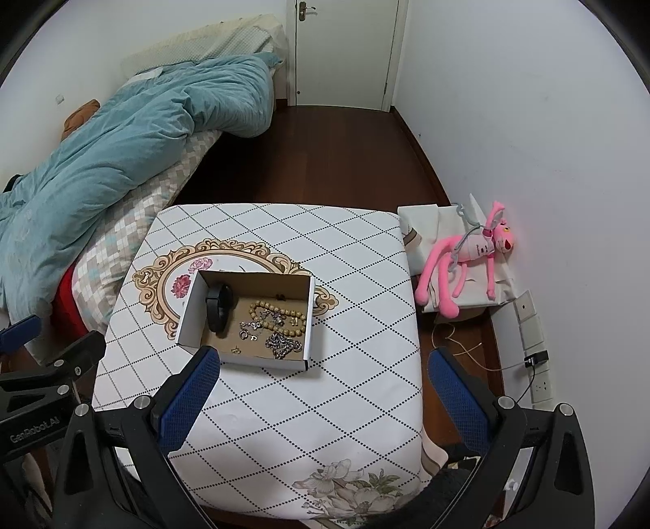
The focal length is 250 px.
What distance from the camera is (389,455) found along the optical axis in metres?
0.279

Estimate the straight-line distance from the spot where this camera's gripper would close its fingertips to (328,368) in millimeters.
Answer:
242

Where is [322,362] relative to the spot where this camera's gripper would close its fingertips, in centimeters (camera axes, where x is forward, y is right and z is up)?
(22.5, -0.3, -9.1)

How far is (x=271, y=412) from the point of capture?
1.019 ft

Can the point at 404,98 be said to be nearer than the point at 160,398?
No

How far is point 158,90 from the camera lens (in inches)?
29.78

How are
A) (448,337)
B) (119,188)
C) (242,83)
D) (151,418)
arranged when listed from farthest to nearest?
(242,83)
(448,337)
(119,188)
(151,418)

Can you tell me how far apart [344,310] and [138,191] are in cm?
62.2

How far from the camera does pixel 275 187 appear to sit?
1232 millimetres

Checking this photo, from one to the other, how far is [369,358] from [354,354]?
2.4 centimetres

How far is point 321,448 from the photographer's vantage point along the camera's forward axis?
0.938 ft

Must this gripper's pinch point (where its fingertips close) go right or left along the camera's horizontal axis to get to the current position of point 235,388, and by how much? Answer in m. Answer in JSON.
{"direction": "left", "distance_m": 0.130}

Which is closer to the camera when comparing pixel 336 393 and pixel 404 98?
pixel 336 393

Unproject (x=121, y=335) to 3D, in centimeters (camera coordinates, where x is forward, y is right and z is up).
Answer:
(34.4, -37.7, -11.0)

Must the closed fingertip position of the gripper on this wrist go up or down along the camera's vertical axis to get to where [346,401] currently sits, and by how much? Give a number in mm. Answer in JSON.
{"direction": "down", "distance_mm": 141}

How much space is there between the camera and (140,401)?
6.1cm

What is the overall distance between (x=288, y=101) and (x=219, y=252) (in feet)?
6.894

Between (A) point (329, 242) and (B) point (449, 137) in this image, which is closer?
(A) point (329, 242)

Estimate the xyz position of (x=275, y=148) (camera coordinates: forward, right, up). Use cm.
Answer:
(144.5, -31.2, 81.7)

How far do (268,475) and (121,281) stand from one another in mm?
490

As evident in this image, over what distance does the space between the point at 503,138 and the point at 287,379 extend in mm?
987

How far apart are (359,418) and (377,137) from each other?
1.799 m

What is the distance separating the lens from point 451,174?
3.495 ft

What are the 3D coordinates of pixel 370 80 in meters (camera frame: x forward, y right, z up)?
(1.658, 0.403, 1.692)

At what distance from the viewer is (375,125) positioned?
1728mm

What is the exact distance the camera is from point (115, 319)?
1.174 feet

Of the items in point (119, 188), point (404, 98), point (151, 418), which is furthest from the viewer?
point (404, 98)
